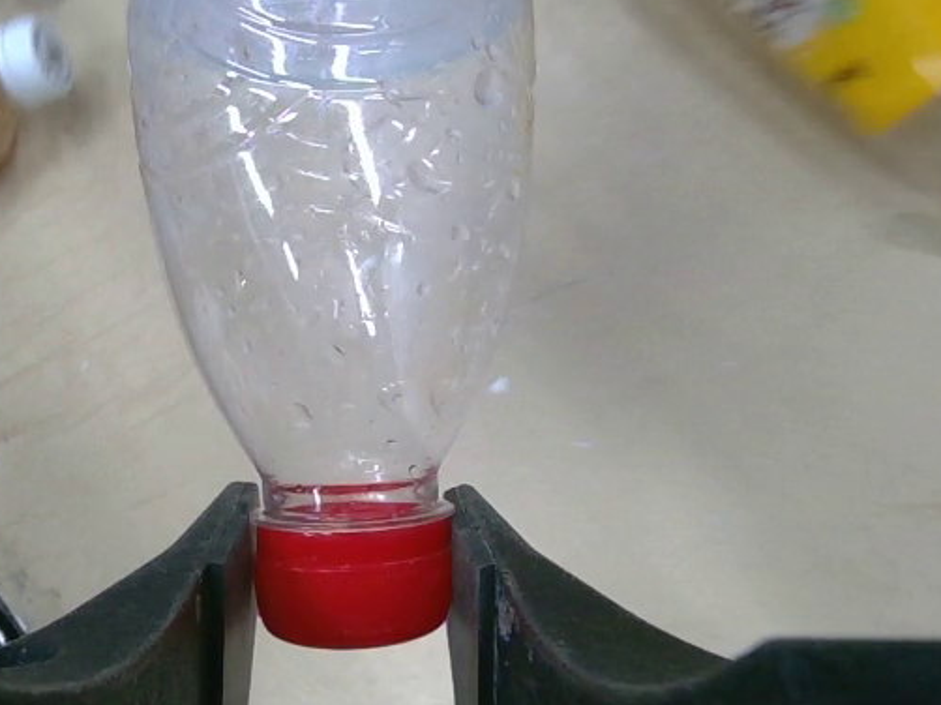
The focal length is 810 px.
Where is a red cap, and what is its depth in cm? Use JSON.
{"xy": [355, 584], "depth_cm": 11.9}
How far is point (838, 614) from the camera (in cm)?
28.0
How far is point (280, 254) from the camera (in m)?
0.115
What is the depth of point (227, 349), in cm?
12.2
